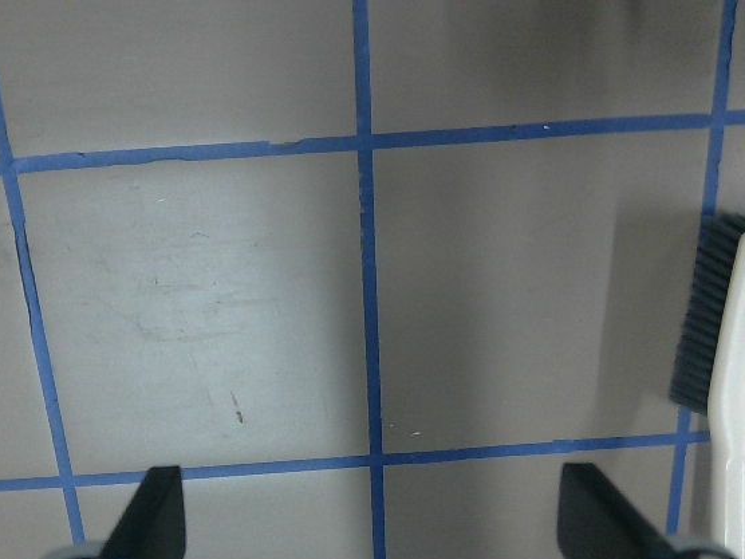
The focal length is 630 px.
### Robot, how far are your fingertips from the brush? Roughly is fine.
Estimated at 418 mm.

